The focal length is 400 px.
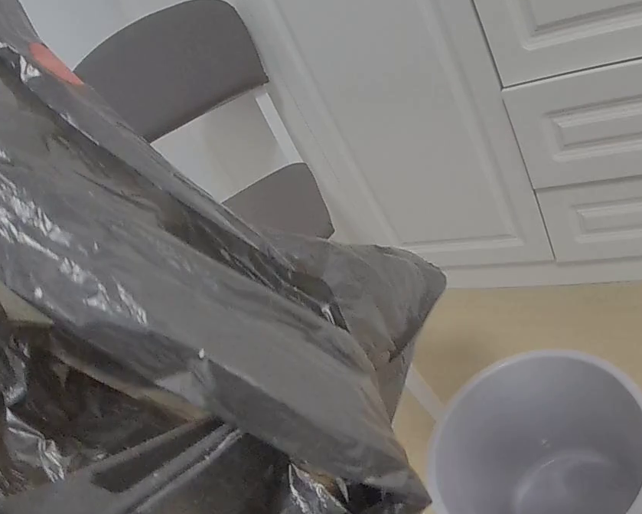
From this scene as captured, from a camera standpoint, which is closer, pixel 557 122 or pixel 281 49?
pixel 557 122

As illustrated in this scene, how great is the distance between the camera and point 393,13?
52.7 centimetres

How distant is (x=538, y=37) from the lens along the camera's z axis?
42.5 centimetres

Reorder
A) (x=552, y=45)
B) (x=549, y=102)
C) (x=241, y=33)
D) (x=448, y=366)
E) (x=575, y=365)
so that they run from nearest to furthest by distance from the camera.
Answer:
(x=575, y=365) < (x=552, y=45) < (x=549, y=102) < (x=241, y=33) < (x=448, y=366)

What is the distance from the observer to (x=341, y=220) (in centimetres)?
93.7

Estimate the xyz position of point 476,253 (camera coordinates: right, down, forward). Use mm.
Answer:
(315, -2, 776)

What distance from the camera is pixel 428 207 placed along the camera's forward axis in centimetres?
76.0

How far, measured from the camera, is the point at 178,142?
3.601 ft

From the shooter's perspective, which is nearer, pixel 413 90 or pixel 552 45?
pixel 552 45

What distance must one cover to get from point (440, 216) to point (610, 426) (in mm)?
496

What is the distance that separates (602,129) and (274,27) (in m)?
0.590

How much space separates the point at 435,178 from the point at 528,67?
0.278 m

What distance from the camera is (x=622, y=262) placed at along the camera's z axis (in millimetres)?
593

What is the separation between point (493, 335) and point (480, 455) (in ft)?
1.140

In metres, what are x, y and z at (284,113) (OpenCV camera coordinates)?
(-0.085, -0.285, 0.802)

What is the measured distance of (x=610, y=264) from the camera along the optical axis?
612 mm

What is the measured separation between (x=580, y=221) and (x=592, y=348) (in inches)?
9.01

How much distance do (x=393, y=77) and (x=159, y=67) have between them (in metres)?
0.425

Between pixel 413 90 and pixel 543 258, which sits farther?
pixel 543 258

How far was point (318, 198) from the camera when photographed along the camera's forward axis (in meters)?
0.564

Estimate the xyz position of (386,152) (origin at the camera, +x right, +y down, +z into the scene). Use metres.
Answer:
(0.117, -0.193, 0.723)

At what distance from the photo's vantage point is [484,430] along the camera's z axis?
0.439m

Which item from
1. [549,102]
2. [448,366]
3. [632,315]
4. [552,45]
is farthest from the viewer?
[448,366]
